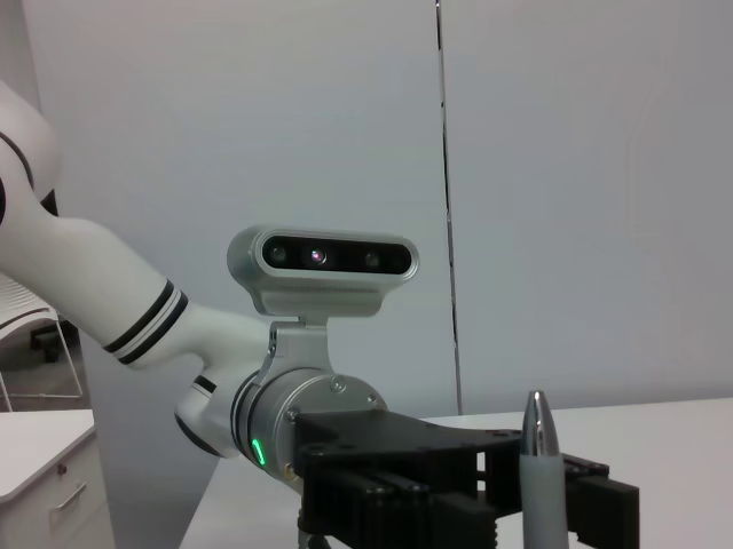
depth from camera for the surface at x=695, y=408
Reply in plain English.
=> Around 72.5 centimeters.
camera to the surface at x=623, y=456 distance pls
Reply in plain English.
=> The surface at x=623, y=456 sits about 63.3 centimeters away.
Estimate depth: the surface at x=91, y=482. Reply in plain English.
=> The depth is 121.9 centimeters.
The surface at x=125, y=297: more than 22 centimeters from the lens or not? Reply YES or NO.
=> YES
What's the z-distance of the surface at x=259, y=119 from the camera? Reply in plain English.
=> The surface at x=259, y=119 sits about 71.6 centimeters away.
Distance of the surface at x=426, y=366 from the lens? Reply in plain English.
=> Maybe 76.8 centimeters.
